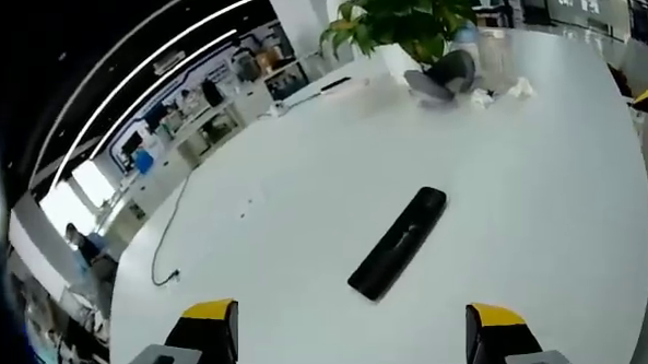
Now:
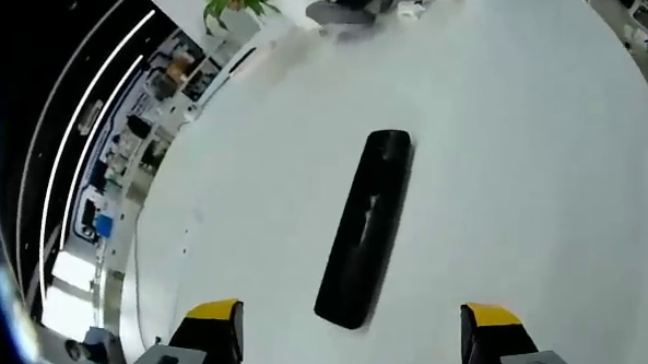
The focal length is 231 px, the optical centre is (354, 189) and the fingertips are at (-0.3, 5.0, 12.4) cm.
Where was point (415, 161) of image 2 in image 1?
[445, 213]
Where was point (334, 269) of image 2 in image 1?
[371, 259]
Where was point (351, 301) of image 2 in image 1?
[377, 281]
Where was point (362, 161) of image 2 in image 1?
[411, 202]
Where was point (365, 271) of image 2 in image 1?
[392, 265]
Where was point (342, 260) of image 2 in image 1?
[379, 255]
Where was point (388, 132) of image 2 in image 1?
[433, 190]
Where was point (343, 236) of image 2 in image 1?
[385, 242]
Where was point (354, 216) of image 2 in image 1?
[396, 233]
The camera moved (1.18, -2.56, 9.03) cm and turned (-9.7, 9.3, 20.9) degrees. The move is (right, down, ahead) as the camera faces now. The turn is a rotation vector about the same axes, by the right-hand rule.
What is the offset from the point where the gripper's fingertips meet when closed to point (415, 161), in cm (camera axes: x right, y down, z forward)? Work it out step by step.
Same point in image 1: (445, 213)
Lens distortion: too large to triangulate
Depth by eye ≈ 17.6 cm
Right of the camera ≈ 4.8 cm
Down from the camera ≈ -2.2 cm
From the fingertips = (right, down, depth) - fingertips = (4.8, -2.2, 17.6) - (-0.3, 5.0, 12.4) = (5.1, -7.2, 5.2) cm
Is that point where the fingertips would close? no
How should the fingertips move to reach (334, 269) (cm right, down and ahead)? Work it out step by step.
Same point in image 1: (371, 259)
Lens distortion: small
With the camera's turn undone = (371, 259) rotated by (9.7, -9.3, -20.9) degrees = (350, 215)
Parallax in y = 215 - 269 = -54 px
Pixels from centre = 215 - 189 = 26 px
Depth = (focal length × move down - pixels from centre × move ahead) / parallax = (231 × (-2.56) - 26 × 9.03) / (-54) = (-591.36 - 234.78) / (-54) = -826.14 / (-54) = 15.3 cm
Right of the camera ≈ -1.4 cm
Down from the camera ≈ 5.6 cm
From the fingertips = (right, down, depth) - fingertips = (-1.4, 5.6, 15.3) - (-0.3, 5.0, 12.4) = (-1.1, 0.6, 2.9) cm
Is that point where the fingertips would close? no
